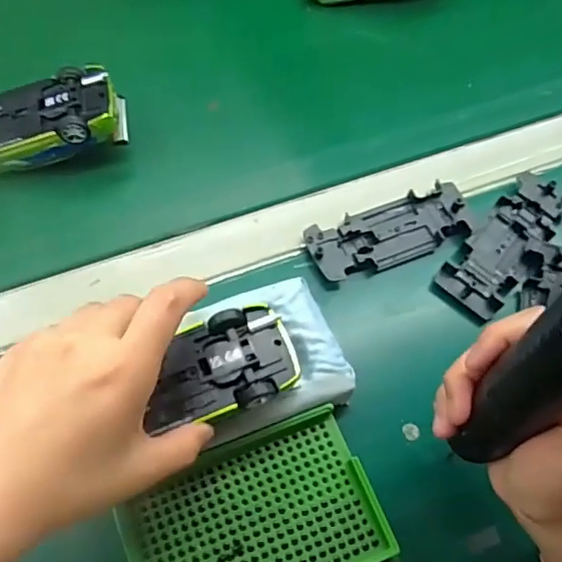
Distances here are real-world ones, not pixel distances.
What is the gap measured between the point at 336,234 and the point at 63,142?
0.20 m

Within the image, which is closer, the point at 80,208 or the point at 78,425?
the point at 78,425

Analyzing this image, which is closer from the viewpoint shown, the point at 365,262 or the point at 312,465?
the point at 312,465

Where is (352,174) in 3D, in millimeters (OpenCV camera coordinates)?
(53, -78, 441)

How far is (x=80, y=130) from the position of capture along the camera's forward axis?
1.295 ft

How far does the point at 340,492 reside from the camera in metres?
0.32

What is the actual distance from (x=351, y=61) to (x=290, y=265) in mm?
225

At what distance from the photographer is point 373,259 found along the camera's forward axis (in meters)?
0.40

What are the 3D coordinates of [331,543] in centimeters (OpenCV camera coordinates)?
(2.8, 14.8, 30.5)

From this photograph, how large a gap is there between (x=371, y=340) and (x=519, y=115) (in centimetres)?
24.3

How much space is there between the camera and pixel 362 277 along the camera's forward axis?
40.8 cm

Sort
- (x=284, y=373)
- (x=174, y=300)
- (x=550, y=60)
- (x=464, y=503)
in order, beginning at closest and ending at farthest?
1. (x=174, y=300)
2. (x=284, y=373)
3. (x=464, y=503)
4. (x=550, y=60)

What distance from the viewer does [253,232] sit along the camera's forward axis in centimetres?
40.6

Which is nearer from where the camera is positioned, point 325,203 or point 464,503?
point 464,503

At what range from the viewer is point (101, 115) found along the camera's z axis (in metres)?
0.39

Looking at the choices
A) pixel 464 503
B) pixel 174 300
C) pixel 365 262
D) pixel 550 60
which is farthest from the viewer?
pixel 550 60

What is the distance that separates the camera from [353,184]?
17.01 inches

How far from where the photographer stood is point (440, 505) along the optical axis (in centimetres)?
33.2

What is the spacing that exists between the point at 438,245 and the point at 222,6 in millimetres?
298

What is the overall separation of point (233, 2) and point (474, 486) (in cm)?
44.9

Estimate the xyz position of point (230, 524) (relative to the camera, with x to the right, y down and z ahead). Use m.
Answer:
(-0.028, 0.137, 0.305)

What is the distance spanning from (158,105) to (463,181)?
0.796 ft

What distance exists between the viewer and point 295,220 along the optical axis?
41.3 centimetres
